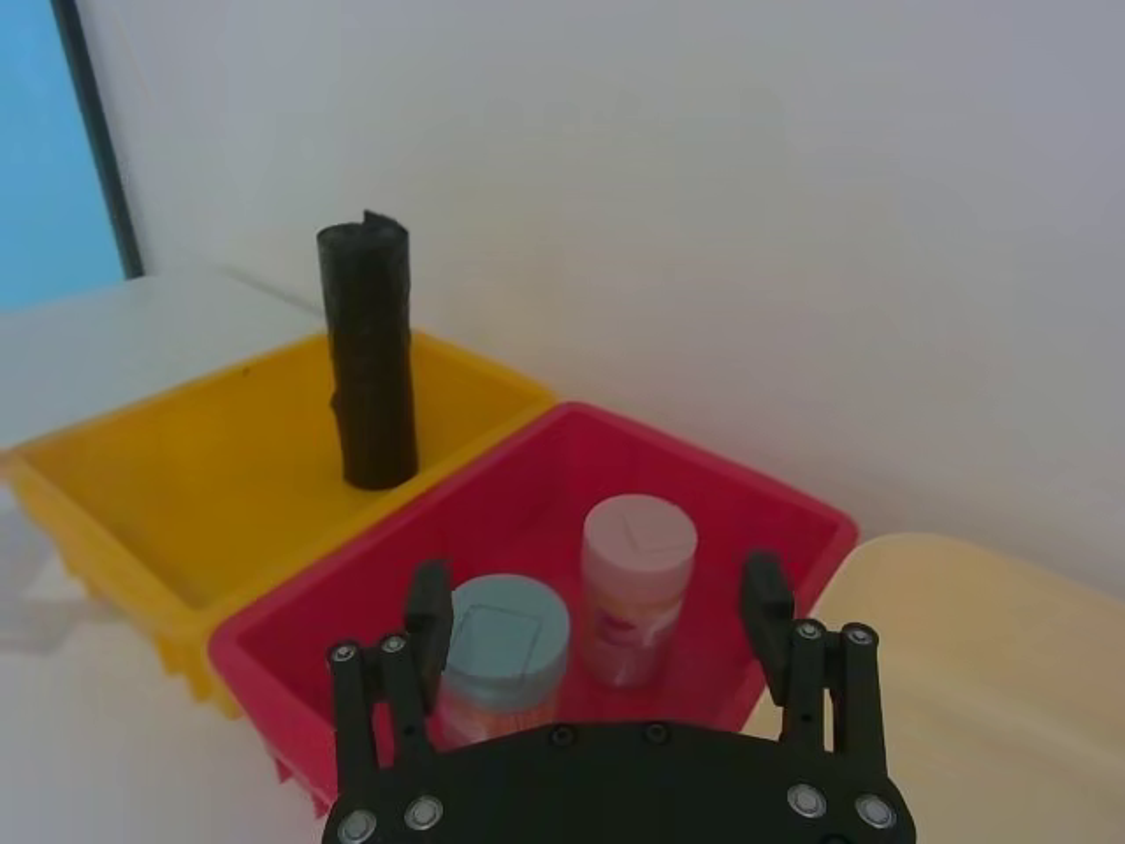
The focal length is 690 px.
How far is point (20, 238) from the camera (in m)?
0.807
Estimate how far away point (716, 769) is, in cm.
10.6
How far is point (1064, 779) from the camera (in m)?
0.312
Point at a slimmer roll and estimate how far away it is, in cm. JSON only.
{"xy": [364, 255], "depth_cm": 34.8}
